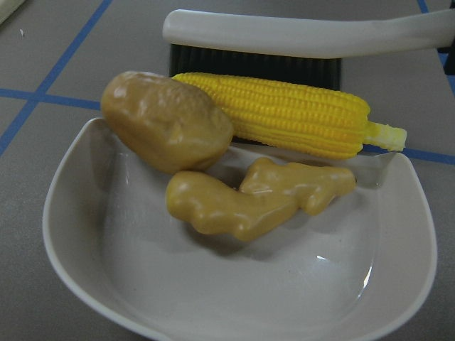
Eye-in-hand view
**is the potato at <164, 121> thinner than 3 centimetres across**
no

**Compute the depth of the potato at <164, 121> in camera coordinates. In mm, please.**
Its depth is about 202 millimetres.

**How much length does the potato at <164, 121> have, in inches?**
It measures roughly 3.3 inches.

